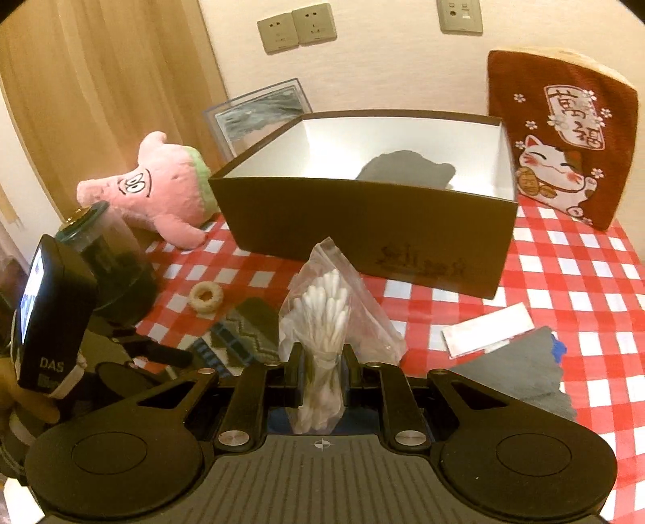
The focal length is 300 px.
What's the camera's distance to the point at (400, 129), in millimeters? 416 millimeters.
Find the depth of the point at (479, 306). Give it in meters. 0.271 meters.
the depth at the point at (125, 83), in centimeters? 36.3 centimeters.
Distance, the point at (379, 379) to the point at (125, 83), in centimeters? 59.6 centimeters.
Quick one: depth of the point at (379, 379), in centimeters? 8.7 centimeters.
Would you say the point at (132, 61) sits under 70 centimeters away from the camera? Yes.
